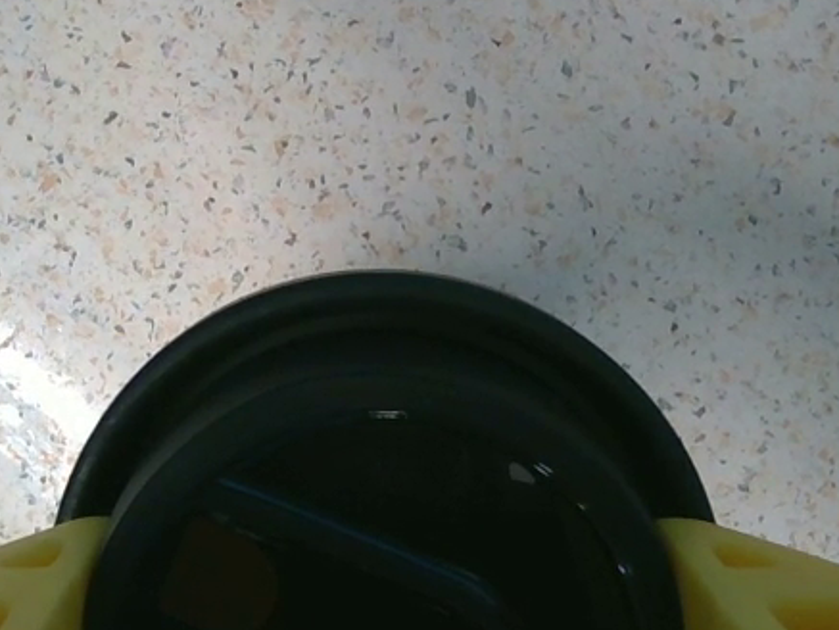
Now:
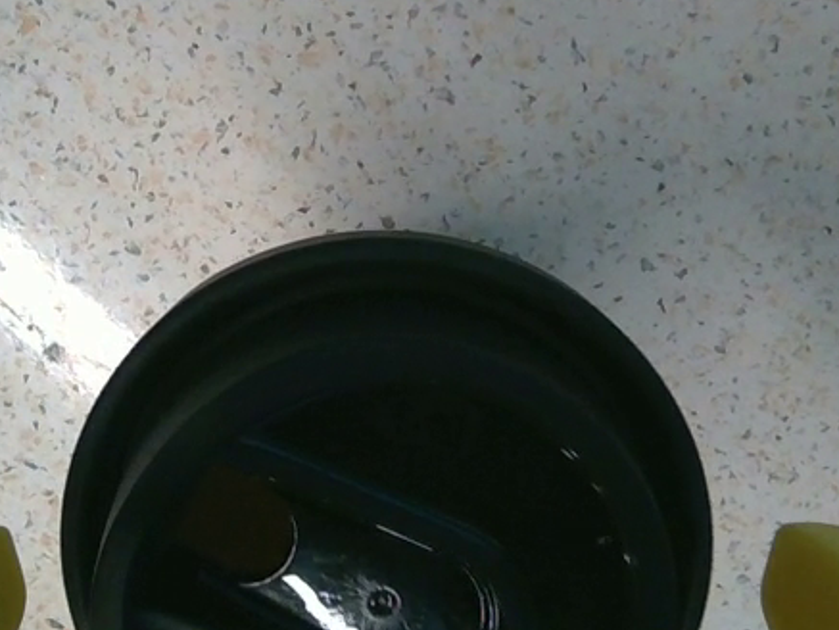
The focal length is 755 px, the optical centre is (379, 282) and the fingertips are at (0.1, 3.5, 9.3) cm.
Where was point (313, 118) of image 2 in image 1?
[328, 266]
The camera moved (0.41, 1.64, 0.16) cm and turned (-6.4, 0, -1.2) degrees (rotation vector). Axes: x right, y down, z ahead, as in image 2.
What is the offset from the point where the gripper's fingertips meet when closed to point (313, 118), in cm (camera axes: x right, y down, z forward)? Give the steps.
Match in image 1: (328, 266)
Lens distortion: small
Corrected for the turn = (328, 266) rotated by (6.4, 0, 1.2) degrees = (329, 180)
Parallax in y = 180 - 118 = 62 px
Pixels from centre = 180 - 282 = -102 px
Depth = (focal length · move down - pixels from centre · move ahead) / parallax = (755 · 1.64 - (-102) · 0.16) / 62 = (1238.2 - (-16.32)) / 62 = 1254.52 / 62 = 20.2 cm
Right of the camera = (x - centre x) · depth / focal length = (313 - 379) · 20.2 / 755 = -1.8 cm
Down from the camera = (y - centre y) · depth / focal length = (118 - 282) · 20.2 / 755 = -4.4 cm
Offset = (right, down, depth) - fingertips = (-1.8, -4.4, 20.2) - (0.1, 3.5, 9.3) = (-1.9, -7.9, 10.9) cm
Between the fingers? no
